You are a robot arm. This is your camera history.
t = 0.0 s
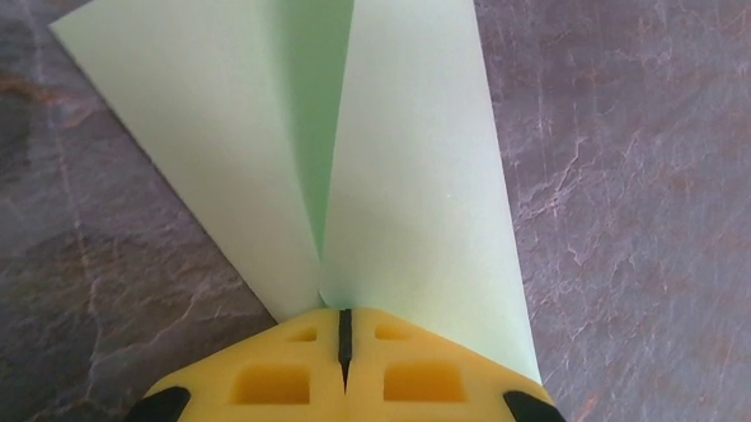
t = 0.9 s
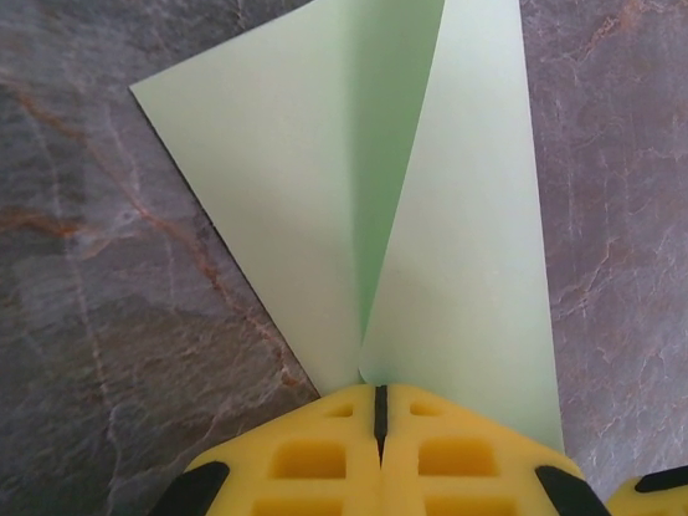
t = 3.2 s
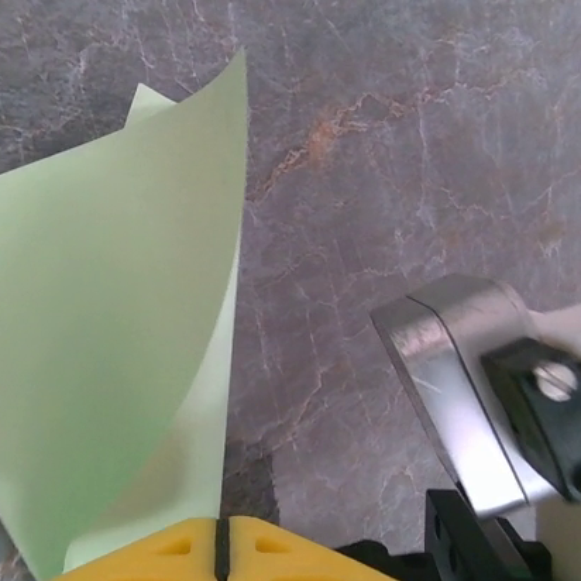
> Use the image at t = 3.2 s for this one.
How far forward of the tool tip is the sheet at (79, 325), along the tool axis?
3.6cm
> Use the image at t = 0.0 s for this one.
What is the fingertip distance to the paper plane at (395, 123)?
4.2cm
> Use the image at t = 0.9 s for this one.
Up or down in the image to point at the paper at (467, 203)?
Up
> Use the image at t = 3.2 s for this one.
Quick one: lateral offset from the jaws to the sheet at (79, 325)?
Left 3.0cm
